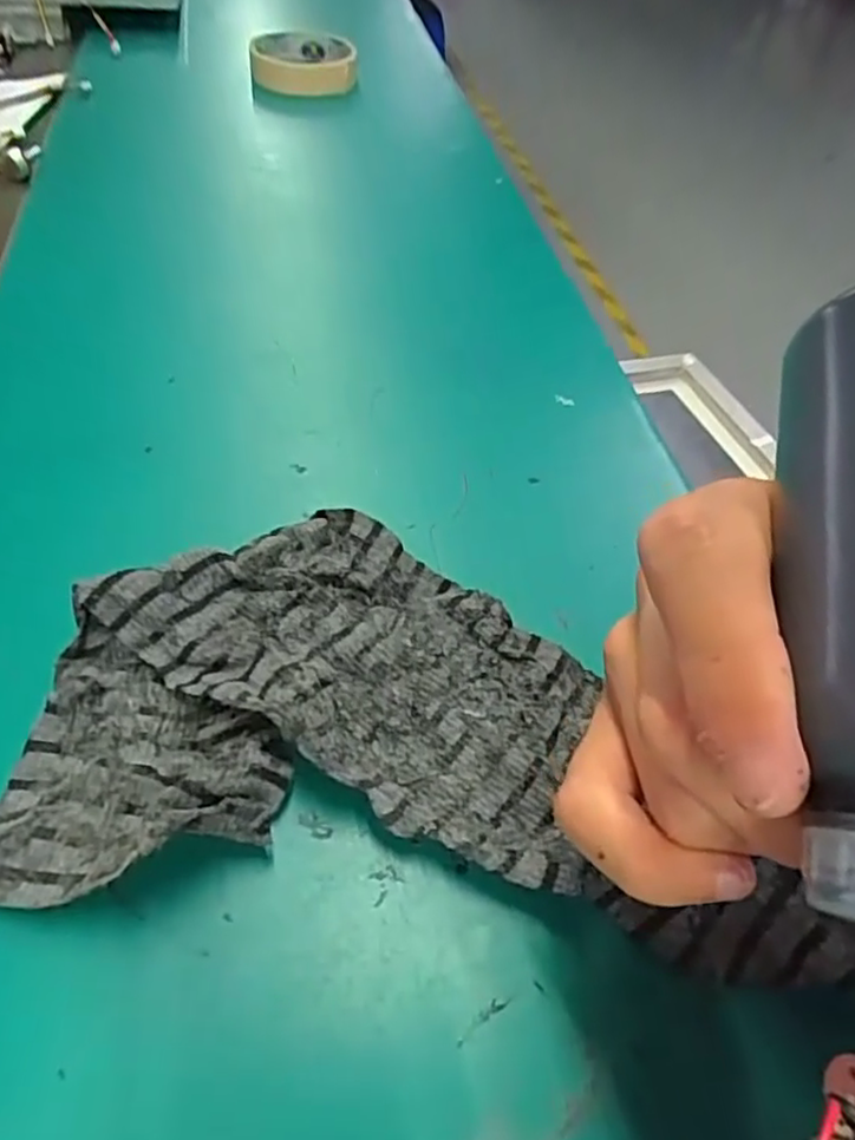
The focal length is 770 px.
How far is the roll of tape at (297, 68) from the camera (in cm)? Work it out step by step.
Edges: (250, 64), (357, 64)
Physical span ≈ 8.6 cm
Span in the image = 357 - 250 = 107 px
Depth = focal length × physical span / span in the image = 770 × 8.6 / 107 = 61.9 cm
